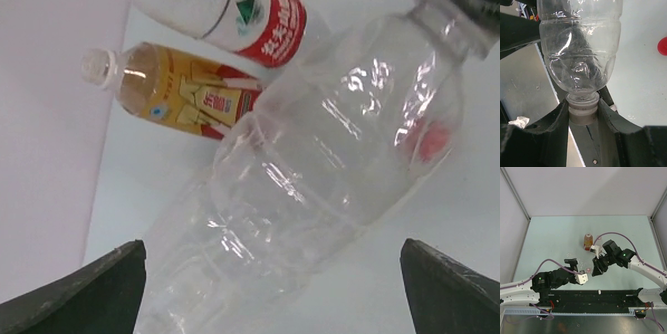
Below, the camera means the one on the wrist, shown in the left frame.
Relative to the jaws, the side-to-side position of the amber bottle at pixel x=181, y=89 is 0.080 m to the left.
Relative to the jaws, the side-to-side position of the white cap at pixel x=97, y=64 is 0.139 m to the left.
Relative to the jaws, the side-to-side position of the red-label bottle at pixel x=242, y=5 is 0.024 m to the left.
The gripper's remaining advance to be level with the amber bottle at pixel x=181, y=89 is 0.218 m.
The remaining forward travel before the fingers are even with the white cap at pixel x=97, y=64 is 0.211 m.
